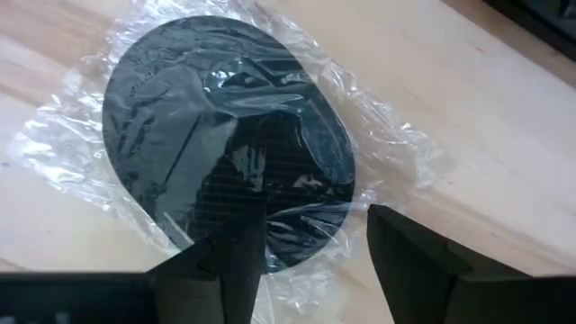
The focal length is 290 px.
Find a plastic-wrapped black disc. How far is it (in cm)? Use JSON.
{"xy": [227, 142], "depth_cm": 9.5}
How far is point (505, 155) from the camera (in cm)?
10.3
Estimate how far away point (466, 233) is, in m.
0.109
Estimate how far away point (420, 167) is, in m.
0.104
